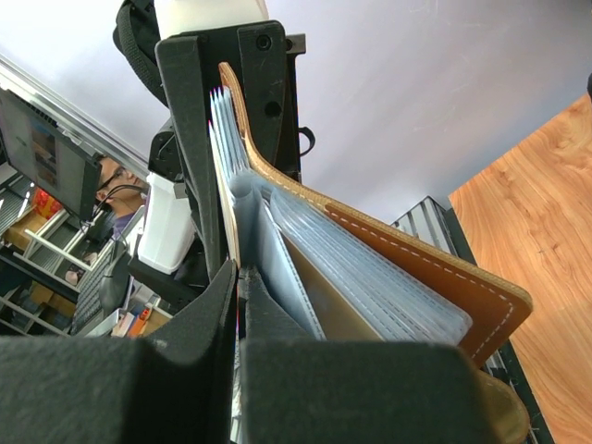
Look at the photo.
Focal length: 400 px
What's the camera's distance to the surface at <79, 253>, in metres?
Approximately 4.001 metres.
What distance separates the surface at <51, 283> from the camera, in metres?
It's about 3.934 metres away.
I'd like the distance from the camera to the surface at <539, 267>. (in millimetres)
I'd estimate 478 millimetres.
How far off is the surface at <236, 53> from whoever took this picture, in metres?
That's 0.195 metres.
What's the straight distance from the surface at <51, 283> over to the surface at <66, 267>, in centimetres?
My estimate is 22.1 centimetres.
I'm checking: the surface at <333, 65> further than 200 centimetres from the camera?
nope
